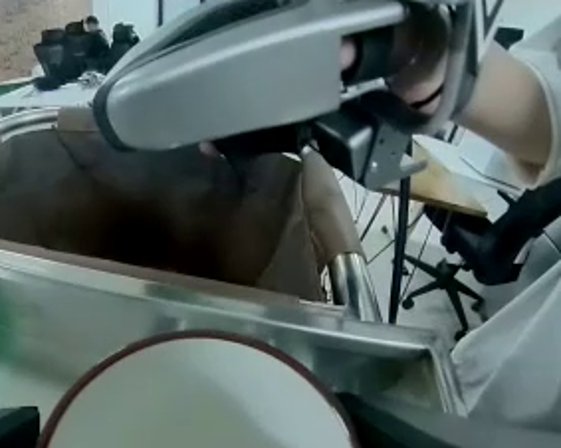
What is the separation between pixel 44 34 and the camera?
2.420 m

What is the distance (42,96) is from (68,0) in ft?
12.892

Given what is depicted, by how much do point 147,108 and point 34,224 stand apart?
443 mm

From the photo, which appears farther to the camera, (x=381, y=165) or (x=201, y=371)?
(x=381, y=165)

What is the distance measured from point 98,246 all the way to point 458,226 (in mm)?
1708

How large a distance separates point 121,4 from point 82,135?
572.8 cm

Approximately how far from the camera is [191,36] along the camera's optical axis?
10.2 cm

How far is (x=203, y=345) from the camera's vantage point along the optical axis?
8.5 cm

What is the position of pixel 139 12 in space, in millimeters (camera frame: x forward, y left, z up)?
(4237, 2117, 3723)

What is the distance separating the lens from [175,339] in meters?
0.084

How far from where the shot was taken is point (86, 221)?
0.414 metres

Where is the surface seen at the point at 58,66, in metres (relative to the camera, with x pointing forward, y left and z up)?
(2.492, 2.250, 1.839)

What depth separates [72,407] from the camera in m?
0.061

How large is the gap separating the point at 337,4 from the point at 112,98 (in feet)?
0.265

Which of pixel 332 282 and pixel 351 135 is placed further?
pixel 332 282

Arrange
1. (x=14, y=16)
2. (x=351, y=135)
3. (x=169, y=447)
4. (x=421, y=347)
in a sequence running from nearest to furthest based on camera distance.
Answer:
(x=169, y=447) → (x=421, y=347) → (x=351, y=135) → (x=14, y=16)

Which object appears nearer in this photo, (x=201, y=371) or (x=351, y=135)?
(x=201, y=371)

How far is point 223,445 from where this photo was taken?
0.074 m

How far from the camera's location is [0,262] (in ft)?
0.321

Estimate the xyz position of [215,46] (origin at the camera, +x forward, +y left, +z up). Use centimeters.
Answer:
(7.9, 1.6, 5.1)

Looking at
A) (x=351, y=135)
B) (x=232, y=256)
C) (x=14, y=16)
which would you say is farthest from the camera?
(x=14, y=16)

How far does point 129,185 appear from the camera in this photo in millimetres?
403

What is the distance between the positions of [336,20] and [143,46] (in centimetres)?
6.7
